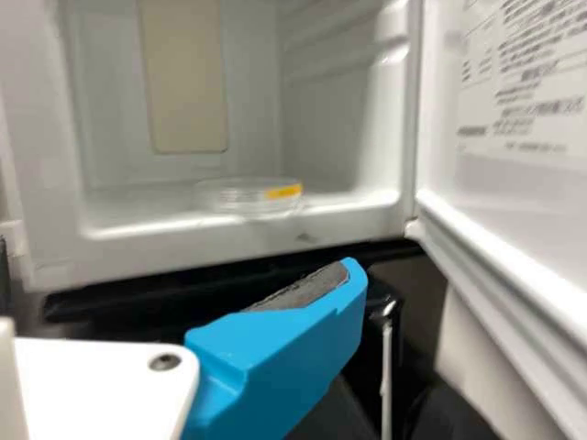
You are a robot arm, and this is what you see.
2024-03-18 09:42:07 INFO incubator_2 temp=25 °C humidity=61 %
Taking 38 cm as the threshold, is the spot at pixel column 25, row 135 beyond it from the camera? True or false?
False.

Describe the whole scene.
A white appliance compartment stands open, with its door swung out to the right and a clear round dish with a yellow-orange label resting near the front edge inside. A blue gripper finger with a dark gray pad reaches into the foreground beside a white part with a screw. The picture is somewhat blurry, and the area below the compartment is dark.

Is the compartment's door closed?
No, it's open.

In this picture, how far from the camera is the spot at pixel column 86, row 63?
51.1 cm.

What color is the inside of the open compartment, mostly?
White or pale gray

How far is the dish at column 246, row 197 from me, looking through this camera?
32.2 cm.

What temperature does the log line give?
The log line gives a temperature of 25 °C.

